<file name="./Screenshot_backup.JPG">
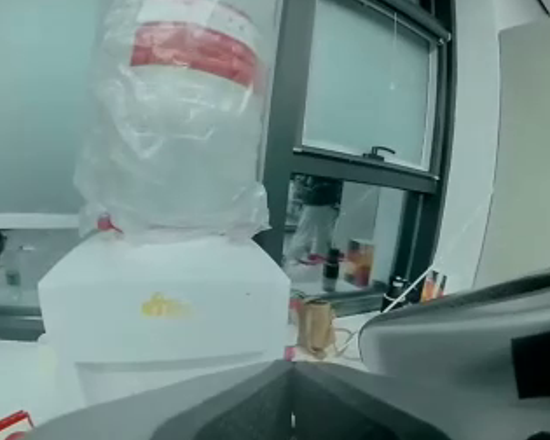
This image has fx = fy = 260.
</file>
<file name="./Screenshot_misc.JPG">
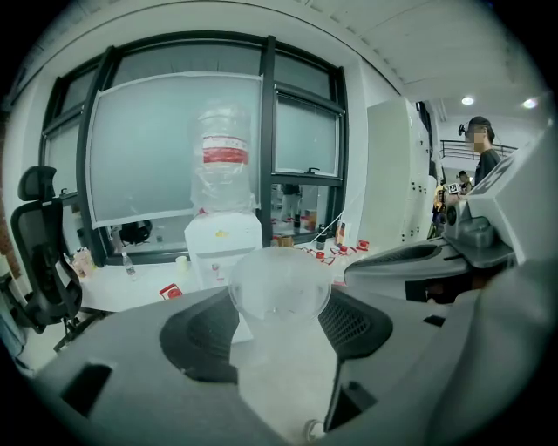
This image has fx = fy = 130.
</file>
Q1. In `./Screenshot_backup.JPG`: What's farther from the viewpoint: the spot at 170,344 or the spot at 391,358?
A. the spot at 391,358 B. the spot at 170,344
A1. B.

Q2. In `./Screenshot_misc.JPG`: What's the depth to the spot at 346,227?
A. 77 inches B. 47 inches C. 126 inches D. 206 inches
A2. B.

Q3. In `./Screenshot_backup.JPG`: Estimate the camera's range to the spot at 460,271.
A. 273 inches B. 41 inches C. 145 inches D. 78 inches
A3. B.

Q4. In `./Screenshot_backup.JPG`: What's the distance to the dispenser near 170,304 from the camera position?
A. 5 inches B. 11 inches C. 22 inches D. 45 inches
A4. B.

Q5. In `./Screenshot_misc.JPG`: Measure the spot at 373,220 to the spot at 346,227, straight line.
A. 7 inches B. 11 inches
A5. B.

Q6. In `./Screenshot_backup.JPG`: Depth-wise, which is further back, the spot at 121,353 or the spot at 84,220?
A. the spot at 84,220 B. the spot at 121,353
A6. A.

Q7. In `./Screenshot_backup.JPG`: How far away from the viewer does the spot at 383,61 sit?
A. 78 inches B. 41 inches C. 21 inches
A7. B.

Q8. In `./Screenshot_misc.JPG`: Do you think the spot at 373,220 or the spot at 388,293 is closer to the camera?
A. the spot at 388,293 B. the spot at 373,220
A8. A.

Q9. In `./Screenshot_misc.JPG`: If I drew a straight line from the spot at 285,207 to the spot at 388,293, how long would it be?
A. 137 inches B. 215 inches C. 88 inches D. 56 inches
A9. D.

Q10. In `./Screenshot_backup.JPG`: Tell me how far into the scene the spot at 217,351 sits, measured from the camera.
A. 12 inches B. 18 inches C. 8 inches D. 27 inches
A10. A.

